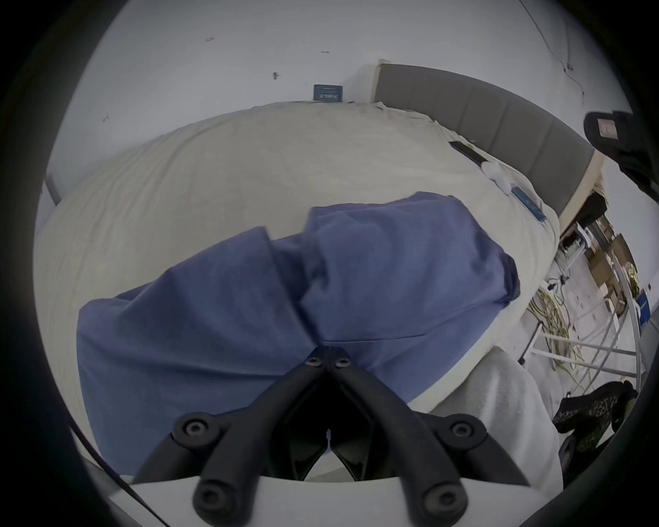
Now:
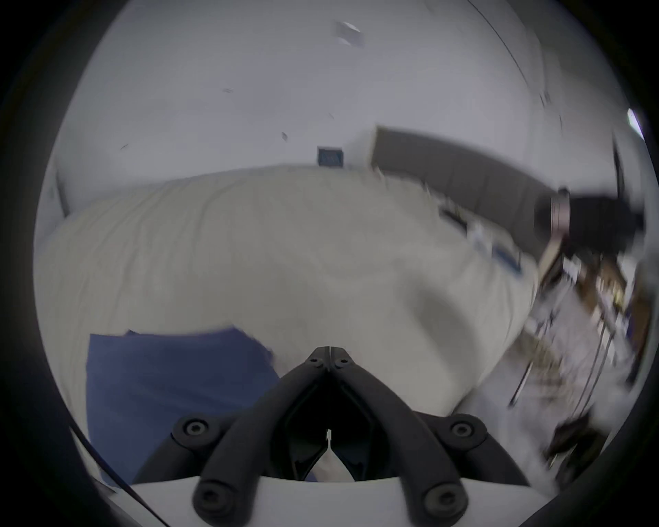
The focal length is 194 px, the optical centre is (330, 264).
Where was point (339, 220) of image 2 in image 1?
[328, 141]
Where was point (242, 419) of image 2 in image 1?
on the gripper
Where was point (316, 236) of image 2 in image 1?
[296, 154]
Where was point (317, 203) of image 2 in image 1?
[305, 128]
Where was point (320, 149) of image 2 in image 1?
[317, 86]
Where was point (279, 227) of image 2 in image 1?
[254, 150]
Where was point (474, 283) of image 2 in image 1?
[493, 217]
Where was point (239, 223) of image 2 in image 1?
[210, 154]
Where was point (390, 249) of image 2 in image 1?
[389, 167]
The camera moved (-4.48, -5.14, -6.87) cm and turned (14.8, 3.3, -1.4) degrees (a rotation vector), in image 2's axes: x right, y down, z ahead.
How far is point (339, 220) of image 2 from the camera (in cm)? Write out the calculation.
In image 1: (328, 141)
Lens distortion: too large to triangulate
Depth ≈ 48.3 cm
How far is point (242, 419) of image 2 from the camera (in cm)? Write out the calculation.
In image 1: it moves with the camera, so can't triangulate
Depth ≈ 4.7 cm
